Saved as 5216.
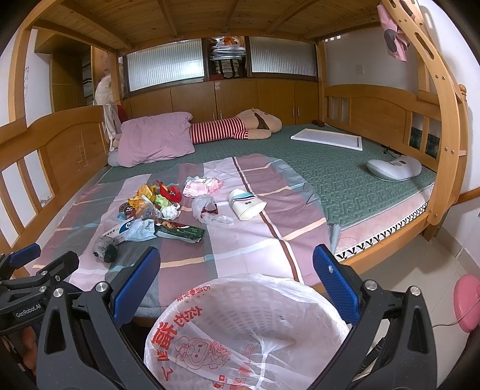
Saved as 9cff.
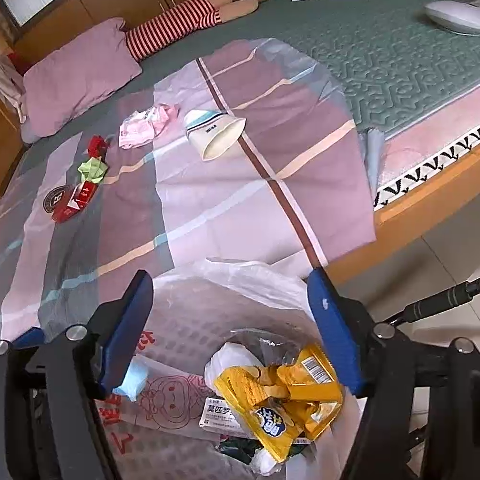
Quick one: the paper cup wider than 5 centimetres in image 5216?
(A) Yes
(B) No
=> (A)
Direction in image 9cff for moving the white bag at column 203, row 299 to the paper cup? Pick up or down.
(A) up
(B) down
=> (A)
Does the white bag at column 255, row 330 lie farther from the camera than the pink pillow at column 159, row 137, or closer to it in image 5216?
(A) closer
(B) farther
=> (A)
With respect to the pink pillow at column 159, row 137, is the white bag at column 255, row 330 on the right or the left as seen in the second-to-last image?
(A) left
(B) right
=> (B)
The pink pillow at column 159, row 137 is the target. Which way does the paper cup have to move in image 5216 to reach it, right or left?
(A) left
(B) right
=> (A)
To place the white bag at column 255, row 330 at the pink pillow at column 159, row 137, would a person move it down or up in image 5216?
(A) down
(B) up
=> (B)
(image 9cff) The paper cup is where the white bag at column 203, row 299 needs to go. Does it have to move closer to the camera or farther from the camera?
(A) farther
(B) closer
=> (A)
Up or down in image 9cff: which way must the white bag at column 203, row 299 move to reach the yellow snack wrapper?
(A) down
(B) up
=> (A)
